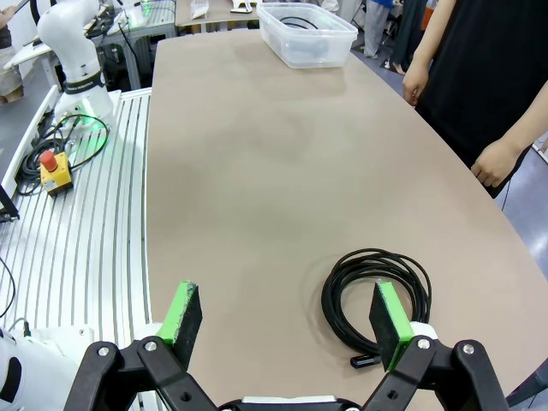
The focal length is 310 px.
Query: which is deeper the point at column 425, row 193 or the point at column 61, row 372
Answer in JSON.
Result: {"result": "point at column 425, row 193"}
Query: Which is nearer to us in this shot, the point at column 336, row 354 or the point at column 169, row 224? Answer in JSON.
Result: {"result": "point at column 336, row 354"}
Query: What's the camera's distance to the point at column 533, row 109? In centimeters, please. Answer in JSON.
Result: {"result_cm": 46.6}
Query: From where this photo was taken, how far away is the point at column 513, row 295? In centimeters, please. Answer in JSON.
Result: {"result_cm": 36.1}
